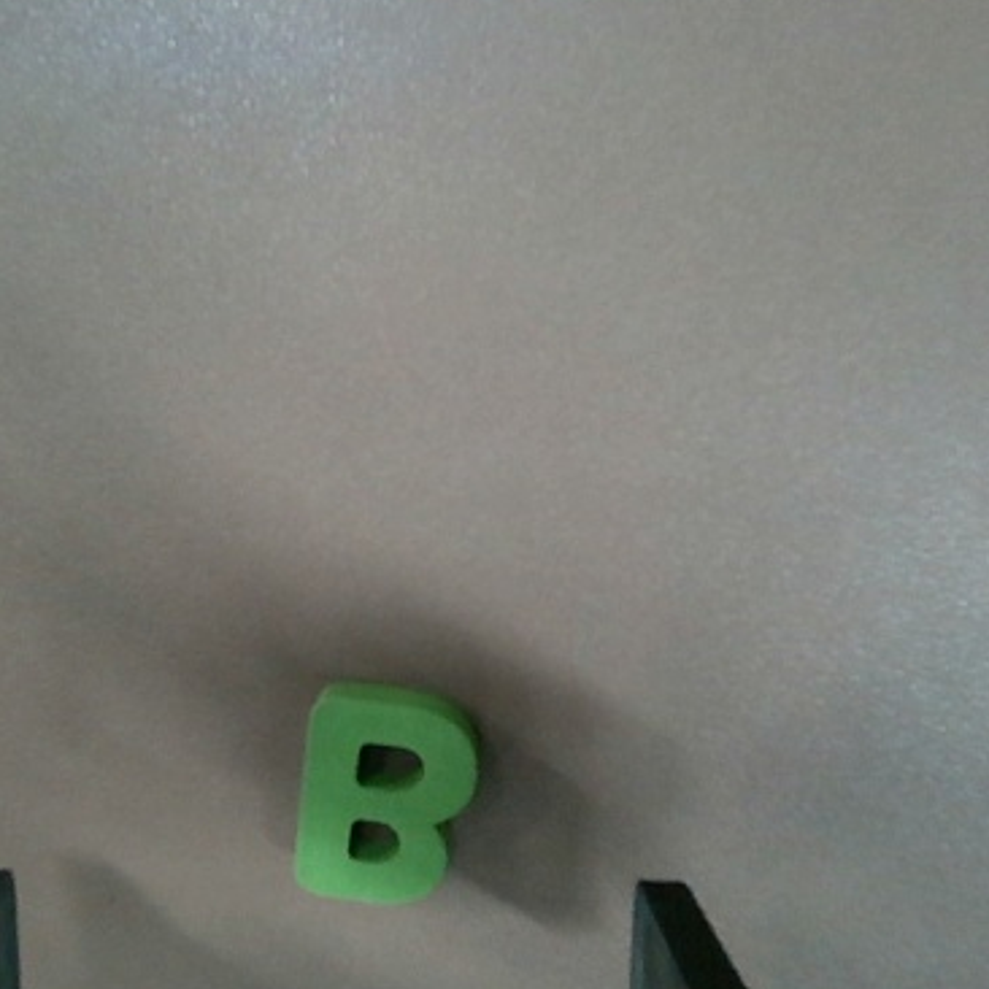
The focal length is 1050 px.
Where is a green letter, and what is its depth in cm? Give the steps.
Pixel: (393, 752)
Edge pixels: (377, 899), (400, 690)
Size in pixels = √((400 - 377)² + (899 - 690)²) = 210 px
True size ≈ 3.2 cm
Distance = focal length × true size / size in pixels = 1050 × 3.2 / 210 = 16.0 cm
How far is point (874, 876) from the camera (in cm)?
15.6
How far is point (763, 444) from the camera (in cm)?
14.6
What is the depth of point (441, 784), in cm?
14.9
